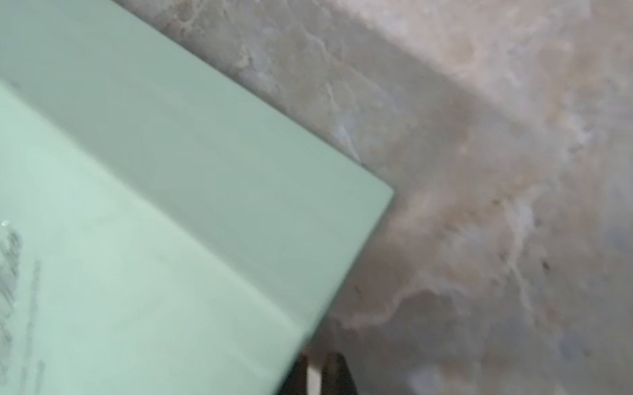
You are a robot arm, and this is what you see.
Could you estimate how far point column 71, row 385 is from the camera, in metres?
Maybe 0.096 metres.

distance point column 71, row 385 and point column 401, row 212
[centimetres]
7.1 centimetres

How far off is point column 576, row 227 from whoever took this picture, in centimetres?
It's roughly 7.3 centimetres from the lens.

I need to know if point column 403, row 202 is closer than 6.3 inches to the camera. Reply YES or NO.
YES

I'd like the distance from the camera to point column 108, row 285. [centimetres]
The camera is 7.9 centimetres from point column 108, row 285.

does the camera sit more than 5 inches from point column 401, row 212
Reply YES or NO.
NO

